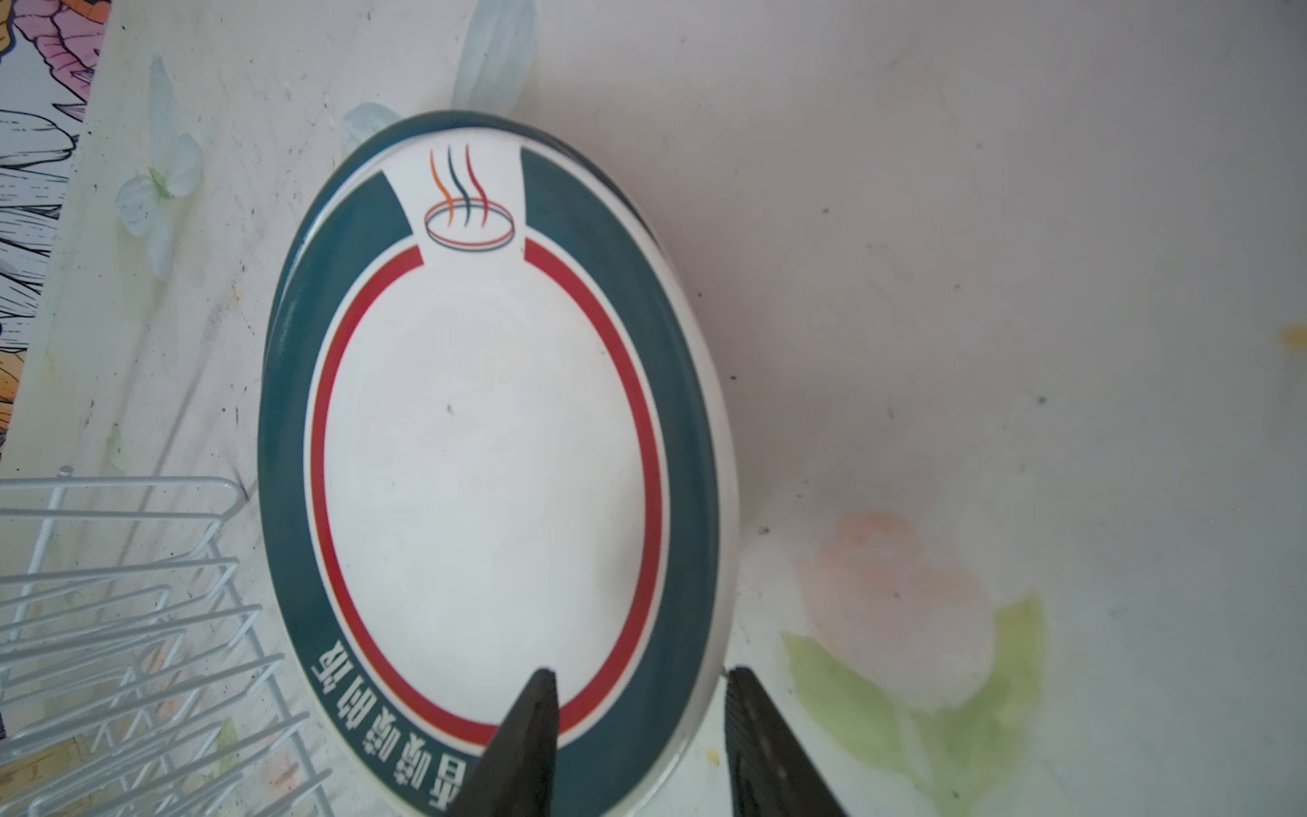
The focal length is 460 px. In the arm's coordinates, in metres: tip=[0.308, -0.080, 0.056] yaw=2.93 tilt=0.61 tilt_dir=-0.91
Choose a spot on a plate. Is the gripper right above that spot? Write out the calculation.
Plate: at (497, 461)
Going straight down, the gripper lands at: (655, 669)
Offset right in the picture ≈ -0.060 m
Offset up in the picture ≈ 0.038 m
Picture right, in the arm's axes = (cos(yaw), sin(yaw)) = (cos(2.93), sin(2.93)) = (-0.978, 0.210)
Picture up, in the arm's axes = (-sin(yaw), cos(yaw)) = (-0.210, -0.978)
Move = offset right × picture right + offset up × picture up = -0.060 × (-0.978, 0.210) + 0.038 × (-0.210, -0.978) = (0.051, -0.050) m
Goal = tip + move = (0.308, -0.080) + (0.051, -0.050) = (0.359, -0.130) m
Distance to move = √(0.051² + (-0.050)²) = 0.071 m
Lined up (within 0.02 m)? 0.071 ≥ 0.02, so no
